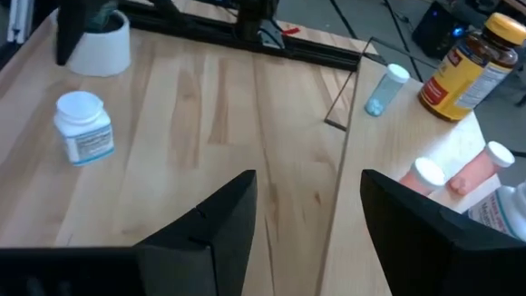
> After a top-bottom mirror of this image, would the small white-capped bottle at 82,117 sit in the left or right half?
left
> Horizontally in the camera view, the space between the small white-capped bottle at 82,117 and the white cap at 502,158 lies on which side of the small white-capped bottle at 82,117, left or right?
right
